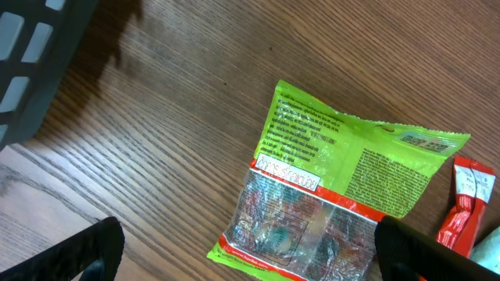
The side of the gripper that the packet at (342, 170) is on is the right.
